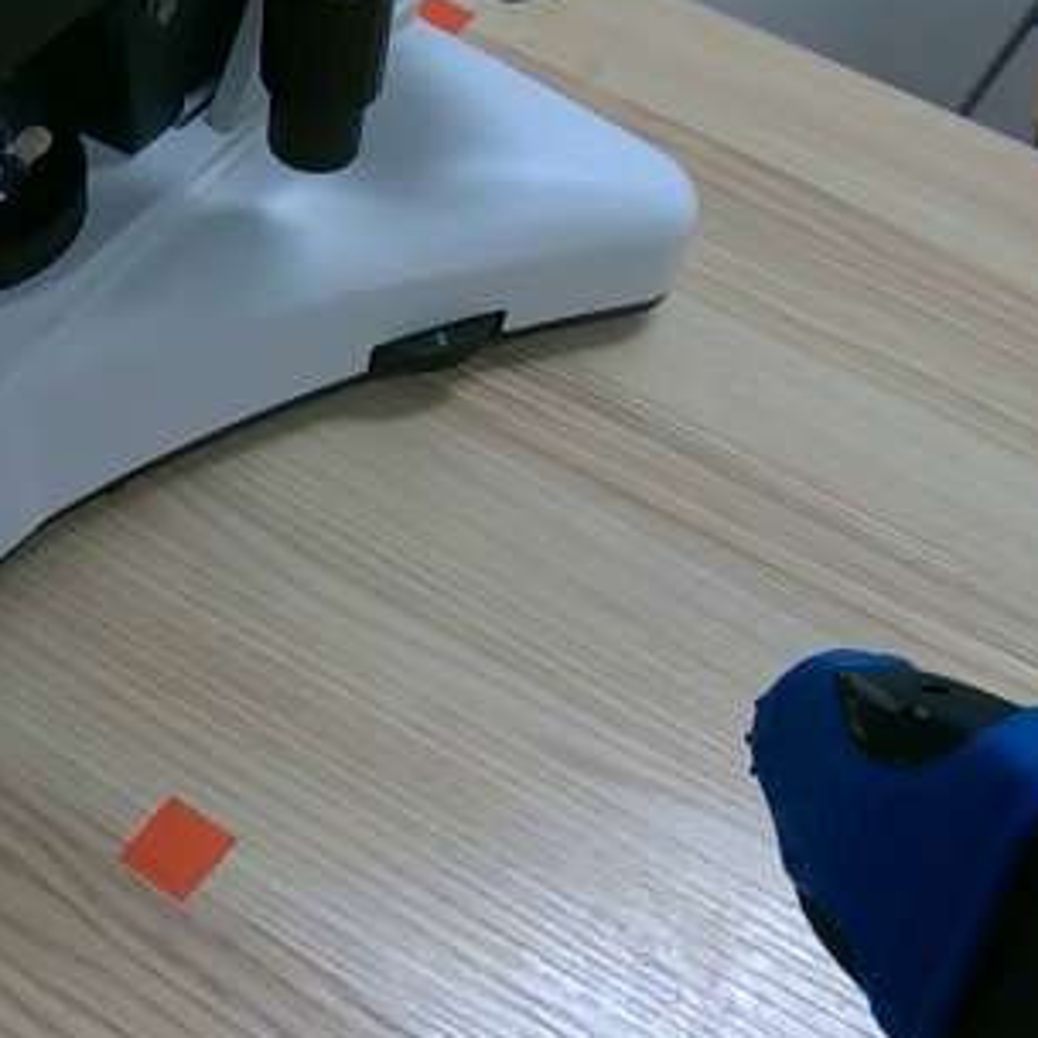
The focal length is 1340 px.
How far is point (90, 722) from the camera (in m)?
0.318
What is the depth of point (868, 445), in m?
0.392
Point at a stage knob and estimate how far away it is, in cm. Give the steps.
Position in the image: (315, 8)
Edges: (263, 7), (389, 17)
Size in pixels = √((389 - 263)² + (17 - 7)²) = 126 px
Actual size ≈ 2.6 cm
Depth = focal length · actual size / size in pixels = 1340 · 2.6 / 126 = 27.7 cm
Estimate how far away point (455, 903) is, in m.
0.304
